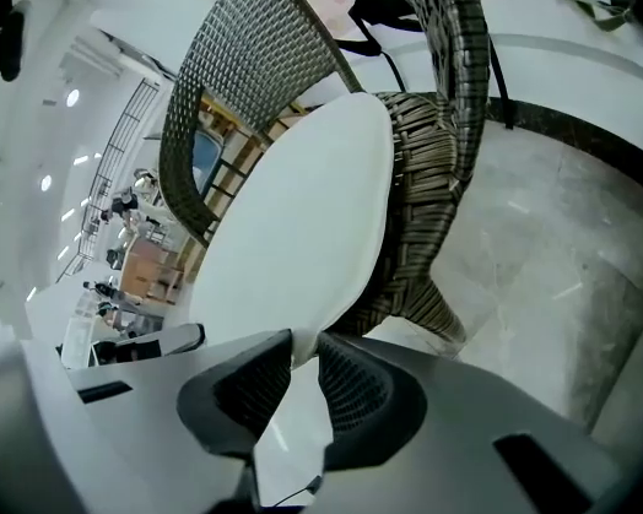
Q1. depth from camera for point (x=173, y=206)
Answer in centimeters. Leave out the unit.
A1. 31

Q2. Which of these two is further from the camera: point (x=431, y=191), point (x=140, y=252)?
A2. point (x=140, y=252)

Q3. Is the camera more than 60 cm away from point (x=295, y=75)?
A3. nope

Q4. If you measured straight from point (x=141, y=266) to point (x=452, y=188) with a ruler, what would you get? Answer in centimeters. Leave out the unit.
A4. 250

Q5. What's the camera depth reading for point (x=452, y=188)? Answer in centimeters. Leave out the unit.
A5. 11

Q6. Give me the depth of point (x=141, y=247). Answer in centimeters. Leave out the unit.
A6. 155

